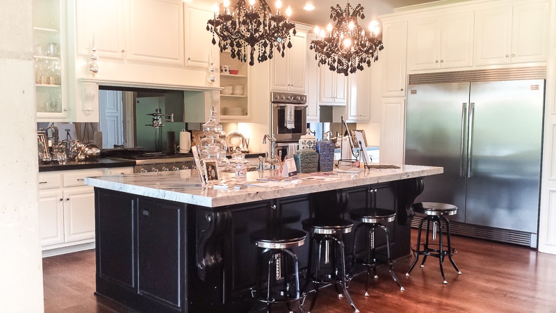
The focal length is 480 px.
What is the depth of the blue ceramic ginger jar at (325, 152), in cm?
414.8
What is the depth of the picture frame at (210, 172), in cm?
325.8
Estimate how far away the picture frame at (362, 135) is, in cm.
449.2
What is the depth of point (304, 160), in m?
4.02
